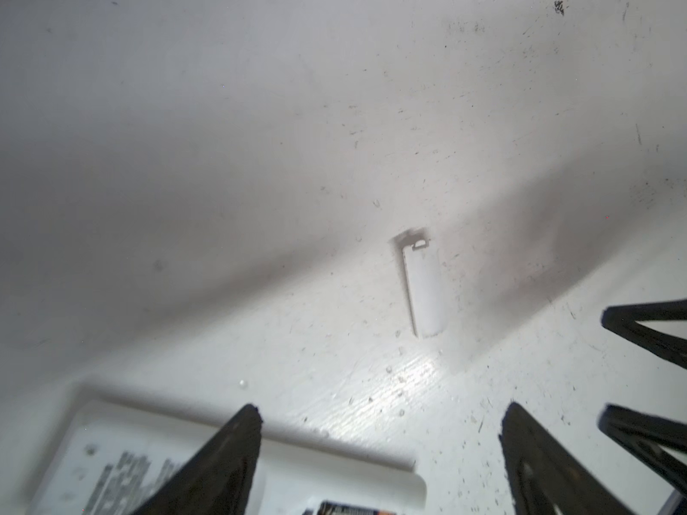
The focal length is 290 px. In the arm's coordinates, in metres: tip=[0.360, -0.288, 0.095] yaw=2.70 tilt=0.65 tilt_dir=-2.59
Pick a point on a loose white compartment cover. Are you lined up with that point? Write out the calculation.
Loose white compartment cover: at (427, 289)
Spot straight below the gripper: (322, 353)
Error right in the picture ≈ 0.070 m
Error up in the picture ≈ 0.033 m
Picture right, in the arm's axes = (cos(yaw), sin(yaw)) = (cos(2.70), sin(2.70)) = (-0.904, 0.427)
Picture up, in the arm's axes = (-sin(yaw), cos(yaw)) = (-0.427, -0.904)
Move = error right * picture right + error up * picture up = 0.070 * (-0.904, 0.427) + 0.033 * (-0.427, -0.904) = (-0.077, 0.000) m
New position = tip + move = (0.360, -0.288) + (-0.077, 0.000) = (0.283, -0.288) m
Length of the move = sqrt((-0.077)^2 + 0.000^2) = 0.077 m
Lined up (within 0.02 m)? 0.077 >= 0.02, so no
